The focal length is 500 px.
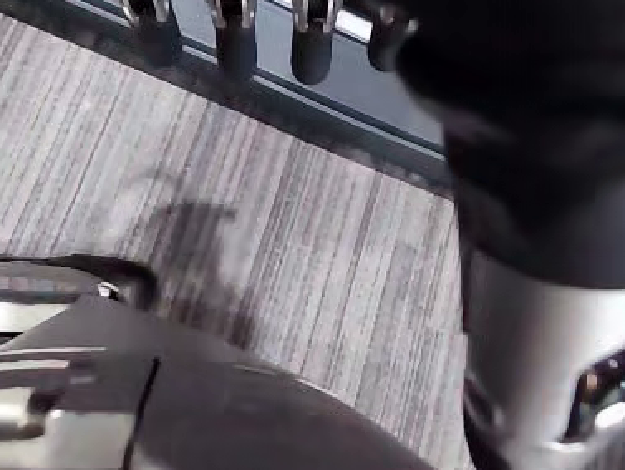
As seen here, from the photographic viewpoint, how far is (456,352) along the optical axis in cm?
65.0

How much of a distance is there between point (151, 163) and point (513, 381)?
1.752 feet

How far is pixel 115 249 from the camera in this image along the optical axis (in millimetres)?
552

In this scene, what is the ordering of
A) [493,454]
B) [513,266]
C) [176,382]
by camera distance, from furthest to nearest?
[176,382] → [493,454] → [513,266]

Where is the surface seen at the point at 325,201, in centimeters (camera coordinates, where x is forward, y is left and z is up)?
(61.9, -1.7, 4.2)

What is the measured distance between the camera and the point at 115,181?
1.821ft

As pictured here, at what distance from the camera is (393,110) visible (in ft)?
1.665

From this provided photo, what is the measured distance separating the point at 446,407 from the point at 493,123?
2.088 ft

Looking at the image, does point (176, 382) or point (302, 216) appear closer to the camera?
point (176, 382)

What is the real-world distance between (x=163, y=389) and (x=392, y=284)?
49.9 centimetres

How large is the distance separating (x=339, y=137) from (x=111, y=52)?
0.944 feet

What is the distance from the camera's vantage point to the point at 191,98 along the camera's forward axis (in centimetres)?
58.4

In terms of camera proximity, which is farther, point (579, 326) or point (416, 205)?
point (416, 205)

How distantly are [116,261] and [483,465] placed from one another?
0.507 metres

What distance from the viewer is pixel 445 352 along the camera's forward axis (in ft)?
2.120

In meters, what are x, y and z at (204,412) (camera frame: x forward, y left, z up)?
(0.151, 0.032, -0.051)

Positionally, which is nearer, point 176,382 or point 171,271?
point 176,382

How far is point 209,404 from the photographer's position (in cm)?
15.5

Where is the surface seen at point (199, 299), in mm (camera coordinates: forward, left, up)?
(573, 128, -72)

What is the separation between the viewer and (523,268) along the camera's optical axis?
0.255 feet

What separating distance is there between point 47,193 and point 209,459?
0.489 m

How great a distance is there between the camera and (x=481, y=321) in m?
0.091

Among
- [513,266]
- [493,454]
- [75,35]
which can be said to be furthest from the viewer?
[75,35]
